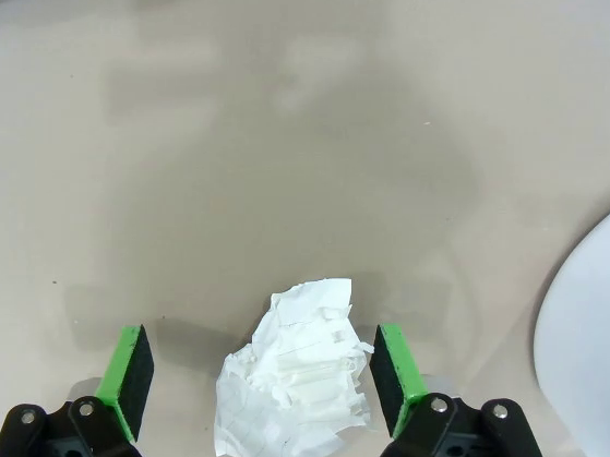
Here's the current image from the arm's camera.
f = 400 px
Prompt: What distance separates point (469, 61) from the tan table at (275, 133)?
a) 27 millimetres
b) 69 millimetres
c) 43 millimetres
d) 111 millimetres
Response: b) 69 millimetres

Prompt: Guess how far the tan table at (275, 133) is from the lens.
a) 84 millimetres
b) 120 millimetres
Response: b) 120 millimetres

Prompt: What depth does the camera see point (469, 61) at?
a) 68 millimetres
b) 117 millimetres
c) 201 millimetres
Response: b) 117 millimetres

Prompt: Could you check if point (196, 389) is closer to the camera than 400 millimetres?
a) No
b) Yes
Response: b) Yes

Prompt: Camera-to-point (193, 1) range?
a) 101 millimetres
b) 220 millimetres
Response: a) 101 millimetres

